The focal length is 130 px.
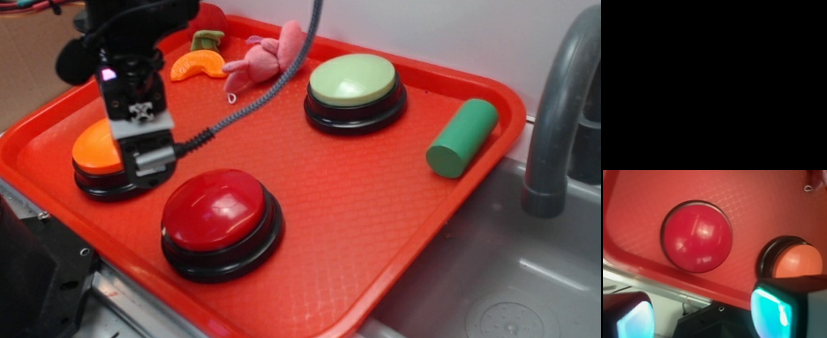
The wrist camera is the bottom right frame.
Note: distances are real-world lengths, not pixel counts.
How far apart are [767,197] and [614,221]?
192 mm

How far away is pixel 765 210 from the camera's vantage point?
17.7 centimetres

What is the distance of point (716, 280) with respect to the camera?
182 millimetres

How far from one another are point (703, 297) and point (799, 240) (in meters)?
0.143

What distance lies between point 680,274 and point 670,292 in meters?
0.026

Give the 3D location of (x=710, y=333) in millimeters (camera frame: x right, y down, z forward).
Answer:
(-5, 102, 167)

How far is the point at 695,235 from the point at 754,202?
95mm

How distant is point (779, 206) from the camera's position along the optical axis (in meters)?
0.180

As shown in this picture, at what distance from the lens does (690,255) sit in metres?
0.132

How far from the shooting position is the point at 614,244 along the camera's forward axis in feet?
0.471

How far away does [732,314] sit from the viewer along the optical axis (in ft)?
0.591

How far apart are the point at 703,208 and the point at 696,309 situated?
14.0 cm

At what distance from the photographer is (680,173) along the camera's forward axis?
0.147 metres

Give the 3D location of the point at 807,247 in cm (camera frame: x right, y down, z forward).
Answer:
(11.1, -0.8, 16.0)

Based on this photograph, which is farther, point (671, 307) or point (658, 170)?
point (671, 307)

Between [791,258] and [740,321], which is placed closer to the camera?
[791,258]

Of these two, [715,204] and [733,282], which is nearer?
[715,204]

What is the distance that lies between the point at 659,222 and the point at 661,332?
166mm

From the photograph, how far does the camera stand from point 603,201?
0.128 m

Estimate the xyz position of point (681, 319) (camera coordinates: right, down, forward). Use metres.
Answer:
(-0.044, 0.086, 0.169)

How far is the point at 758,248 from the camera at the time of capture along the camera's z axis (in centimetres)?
18.5
